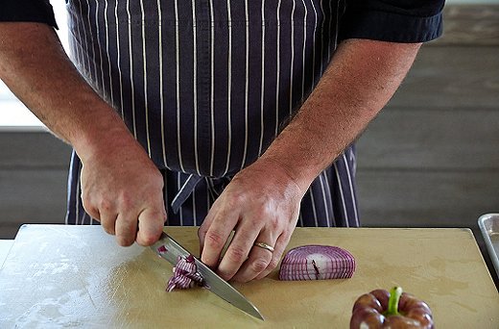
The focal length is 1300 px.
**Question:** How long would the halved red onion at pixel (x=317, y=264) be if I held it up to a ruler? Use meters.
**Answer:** 0.09

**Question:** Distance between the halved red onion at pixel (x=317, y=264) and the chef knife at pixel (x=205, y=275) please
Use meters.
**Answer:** 0.14

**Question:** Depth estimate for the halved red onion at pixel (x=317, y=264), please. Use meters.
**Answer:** 1.54

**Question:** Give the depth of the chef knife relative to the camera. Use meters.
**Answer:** 1.51

